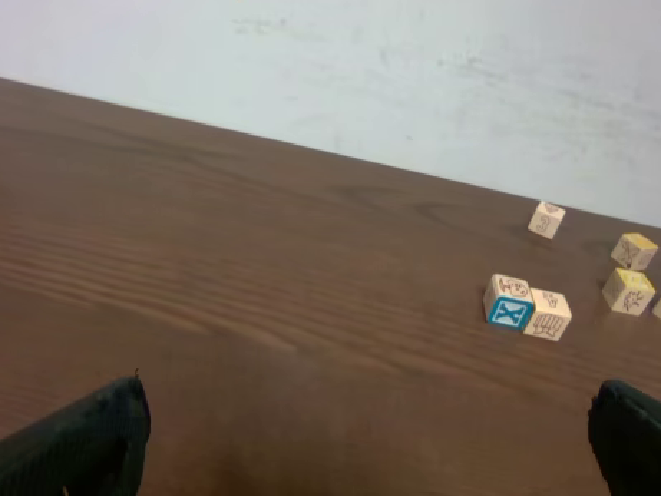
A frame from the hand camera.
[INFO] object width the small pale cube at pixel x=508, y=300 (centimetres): 3.7
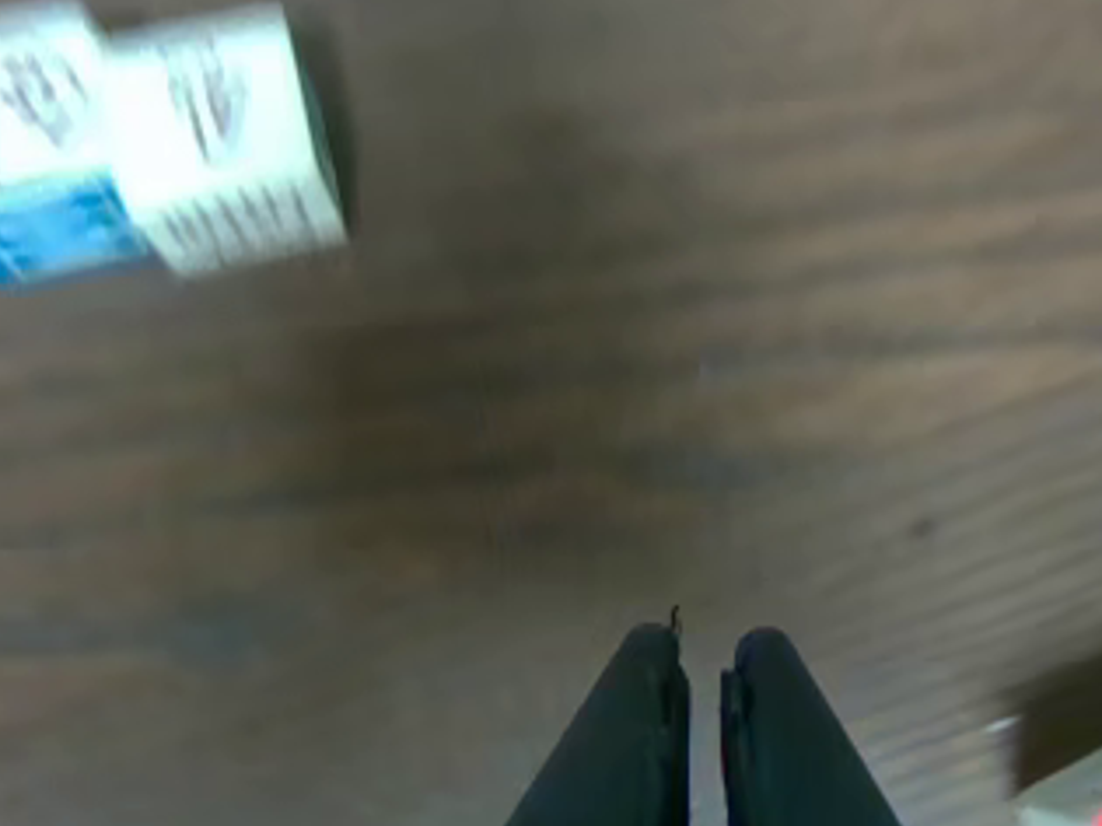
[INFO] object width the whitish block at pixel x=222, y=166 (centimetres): 3.2
